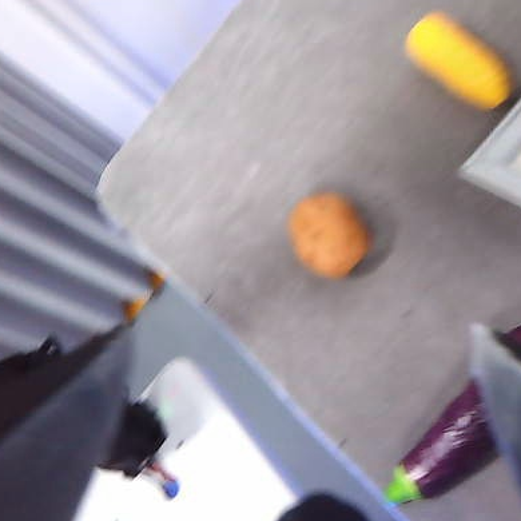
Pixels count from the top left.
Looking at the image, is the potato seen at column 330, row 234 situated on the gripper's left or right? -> right
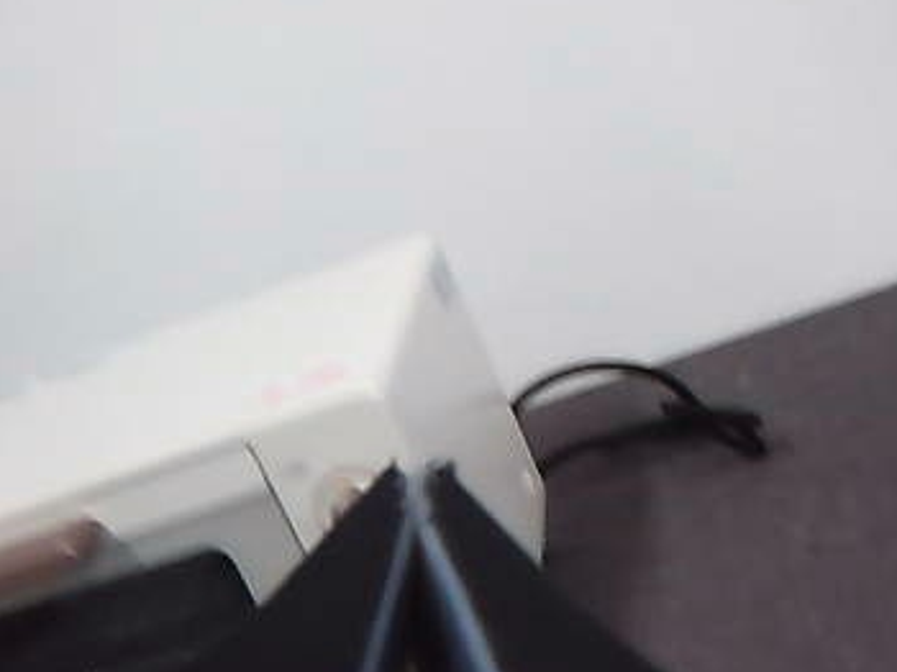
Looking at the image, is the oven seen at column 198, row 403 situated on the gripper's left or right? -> left
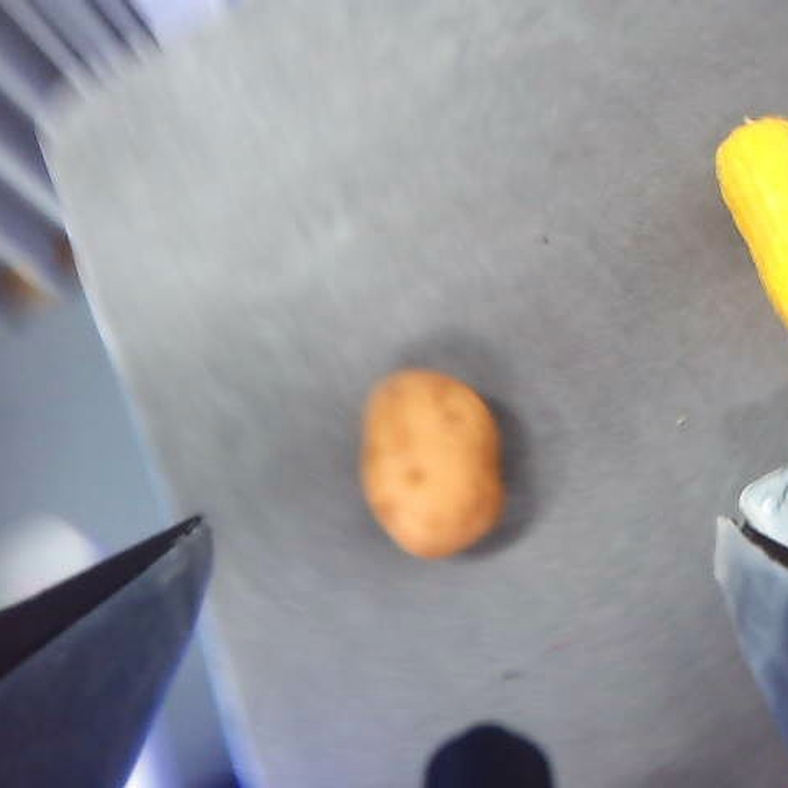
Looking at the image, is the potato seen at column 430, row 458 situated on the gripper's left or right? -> left
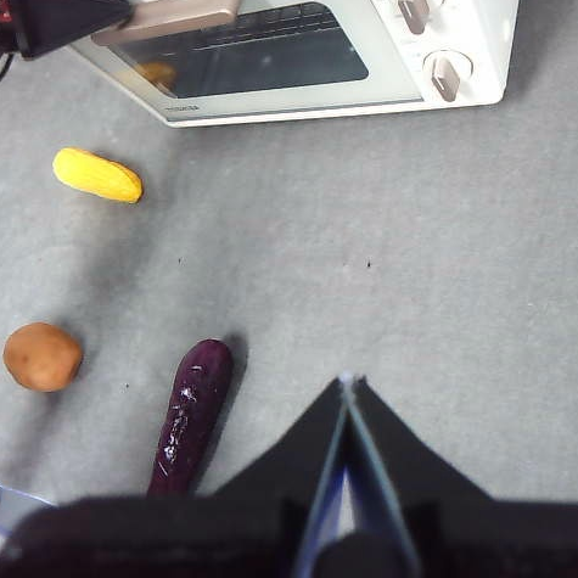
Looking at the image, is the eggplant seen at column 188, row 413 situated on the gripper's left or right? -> left
